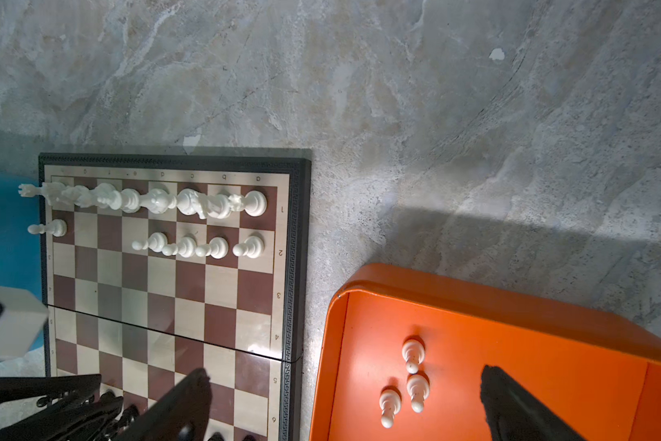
Operator: If a left-to-right scan line sweeps across the photo, does it pass the gripper before or after the white pawn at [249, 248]?
Robot: After
Operator: Would you be wrong to say the board at [151, 315] is in neither the centre nor the right of the picture?
Robot: No
